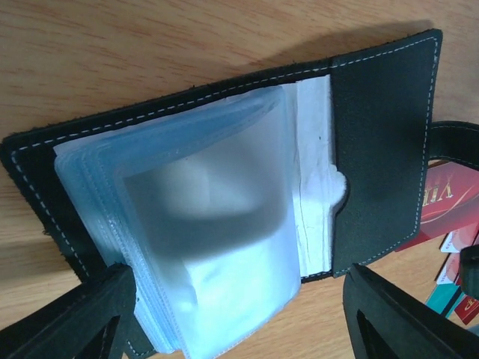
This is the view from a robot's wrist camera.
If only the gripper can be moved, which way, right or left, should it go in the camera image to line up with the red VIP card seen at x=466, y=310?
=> Right
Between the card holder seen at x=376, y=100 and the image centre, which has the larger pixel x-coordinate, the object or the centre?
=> The object
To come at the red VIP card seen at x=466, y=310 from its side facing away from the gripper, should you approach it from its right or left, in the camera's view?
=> Right
